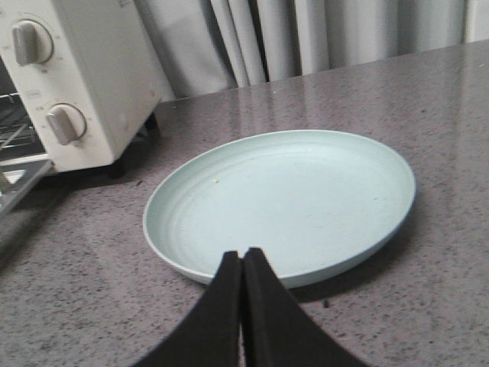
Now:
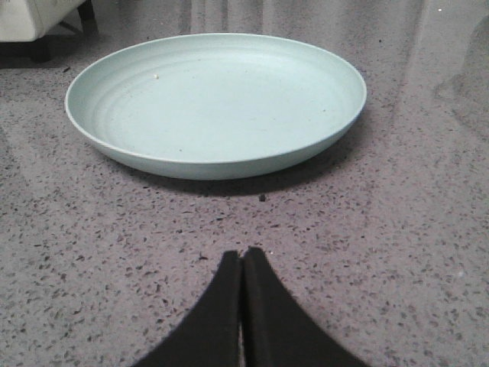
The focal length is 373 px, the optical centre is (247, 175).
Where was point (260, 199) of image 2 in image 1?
[324, 306]
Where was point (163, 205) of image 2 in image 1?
hidden
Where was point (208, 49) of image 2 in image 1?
[258, 148]
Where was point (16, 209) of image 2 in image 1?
[109, 333]
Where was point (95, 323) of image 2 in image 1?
out of view
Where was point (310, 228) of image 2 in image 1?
[377, 336]
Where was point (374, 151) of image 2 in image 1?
[431, 240]
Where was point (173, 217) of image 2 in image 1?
hidden
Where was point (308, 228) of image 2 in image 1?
[375, 336]
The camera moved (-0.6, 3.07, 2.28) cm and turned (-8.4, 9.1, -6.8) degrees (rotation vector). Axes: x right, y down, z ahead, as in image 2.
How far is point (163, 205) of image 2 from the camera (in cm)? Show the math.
Match in image 1: hidden, so can't triangulate
Estimated depth ≈ 19.9 cm
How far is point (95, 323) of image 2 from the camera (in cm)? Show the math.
Match in image 1: out of view, so can't triangulate
Estimated depth ≈ 14.6 cm
